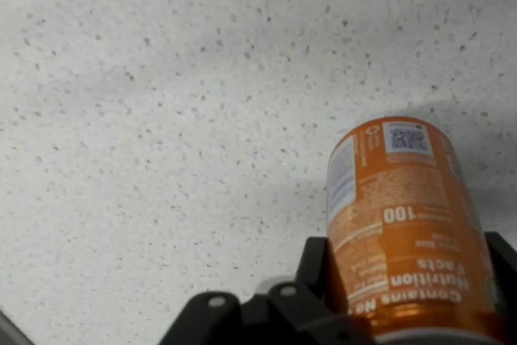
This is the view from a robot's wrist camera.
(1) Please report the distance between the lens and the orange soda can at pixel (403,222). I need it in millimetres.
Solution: Roughly 139mm from the viewpoint.
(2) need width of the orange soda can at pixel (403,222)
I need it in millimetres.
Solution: About 52mm across.
